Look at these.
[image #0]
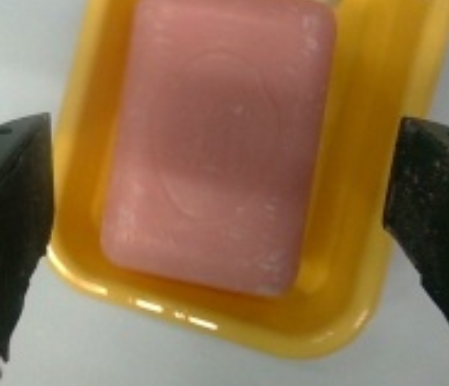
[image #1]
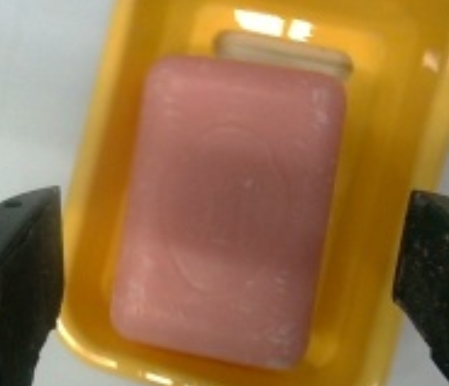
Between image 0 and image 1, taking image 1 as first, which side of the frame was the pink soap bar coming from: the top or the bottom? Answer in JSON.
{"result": "the bottom"}

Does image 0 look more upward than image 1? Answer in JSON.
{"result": "no"}

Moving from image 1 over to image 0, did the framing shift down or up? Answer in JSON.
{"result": "down"}

